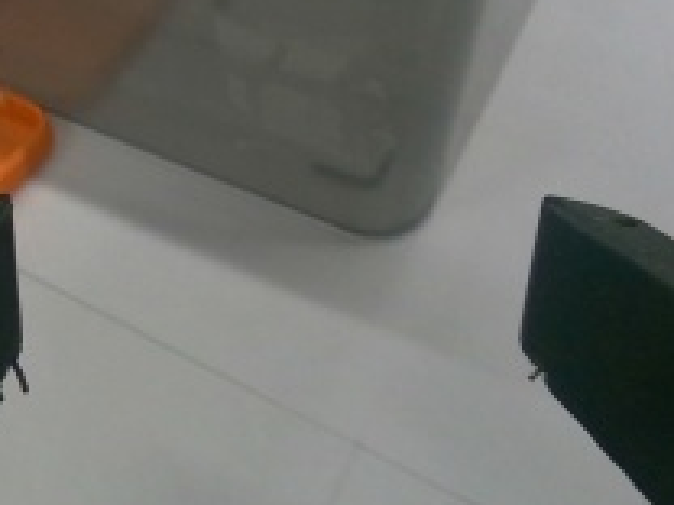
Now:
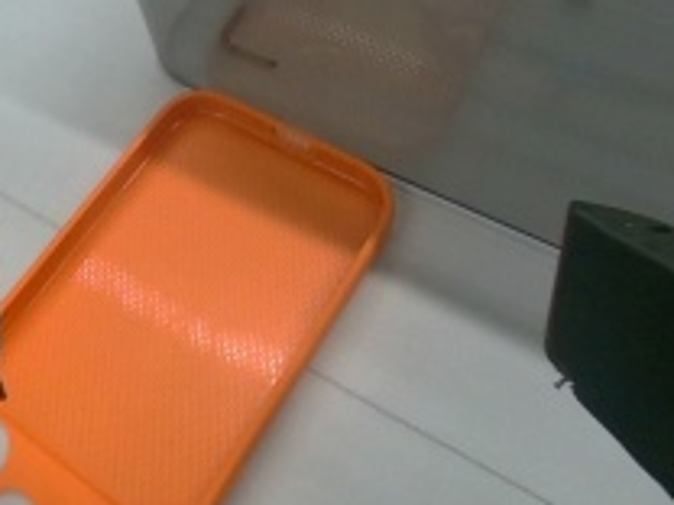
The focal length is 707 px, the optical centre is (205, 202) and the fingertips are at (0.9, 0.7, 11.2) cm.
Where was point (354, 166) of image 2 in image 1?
[29, 109]
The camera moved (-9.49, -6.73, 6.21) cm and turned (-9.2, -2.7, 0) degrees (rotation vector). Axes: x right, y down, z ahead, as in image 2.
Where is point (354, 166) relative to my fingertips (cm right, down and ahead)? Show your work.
Same point in image 1: (29, 109)
Lens distortion: small
Corrected for the turn = (29, 109) rotated by (9.2, 2.7, 0) degrees = (59, -8)
Shift in x = 59 - 354 = -295 px
Pixels from centre = 59 - 205 = -146 px
Depth = (focal length · move right - pixels from centre · move ahead) / shift = (707 · (-9.49) - (-146) · 6.21) / (-295) = (-6709.43 - (-906.66)) / (-295) = -5802.77 / (-295) = 19.7 cm
Right of the camera = (x - centre x) · depth / focal length = (354 - 205) · 19.7 / 707 = 4.2 cm
Down from the camera = (y - centre y) · depth / focal length = (166 - 202) · 19.7 / 707 = -1.0 cm
Offset = (right, down, depth) - fingertips = (4.2, -1.0, 19.7) - (0.9, 0.7, 11.2) = (3.3, -1.7, 8.5) cm
Between the fingers? no
